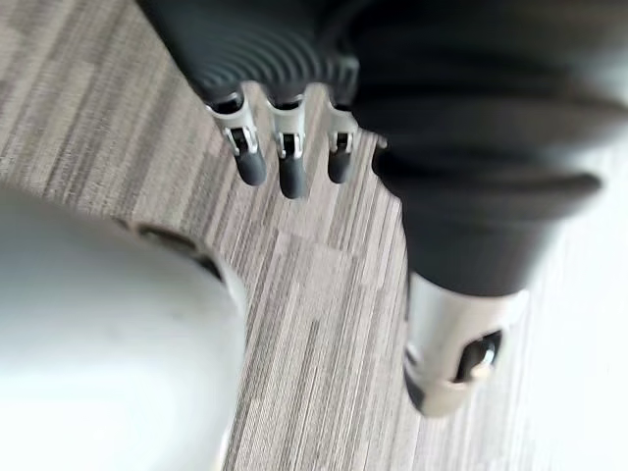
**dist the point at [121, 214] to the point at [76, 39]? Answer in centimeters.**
Around 27.0 cm

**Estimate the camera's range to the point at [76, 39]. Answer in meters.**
Around 0.447 m

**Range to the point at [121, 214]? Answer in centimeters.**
Around 47.2 cm

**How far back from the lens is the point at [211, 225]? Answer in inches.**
Around 21.2 in

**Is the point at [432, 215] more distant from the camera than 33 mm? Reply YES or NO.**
YES

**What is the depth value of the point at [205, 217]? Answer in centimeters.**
Around 53.4 cm

